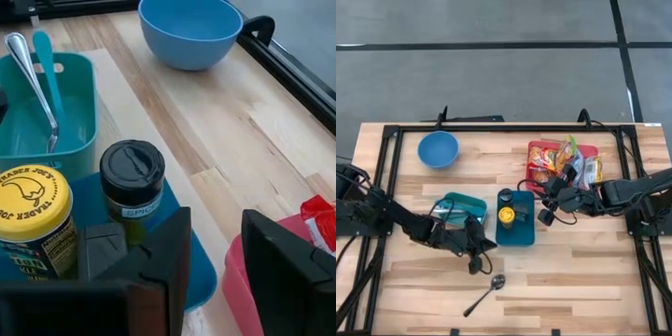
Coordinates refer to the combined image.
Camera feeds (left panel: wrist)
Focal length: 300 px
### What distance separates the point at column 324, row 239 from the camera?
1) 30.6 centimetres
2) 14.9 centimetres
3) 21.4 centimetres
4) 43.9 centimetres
3) 21.4 centimetres

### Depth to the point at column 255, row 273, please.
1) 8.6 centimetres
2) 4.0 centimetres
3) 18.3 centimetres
1) 8.6 centimetres

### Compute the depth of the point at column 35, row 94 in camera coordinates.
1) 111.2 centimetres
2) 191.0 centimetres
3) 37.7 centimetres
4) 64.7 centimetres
3) 37.7 centimetres

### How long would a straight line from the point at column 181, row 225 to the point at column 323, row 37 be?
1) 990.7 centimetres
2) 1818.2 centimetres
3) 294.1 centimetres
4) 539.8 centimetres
3) 294.1 centimetres

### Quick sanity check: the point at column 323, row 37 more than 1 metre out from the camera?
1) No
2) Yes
2) Yes

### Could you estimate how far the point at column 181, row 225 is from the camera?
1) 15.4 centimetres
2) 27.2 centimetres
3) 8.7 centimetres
3) 8.7 centimetres

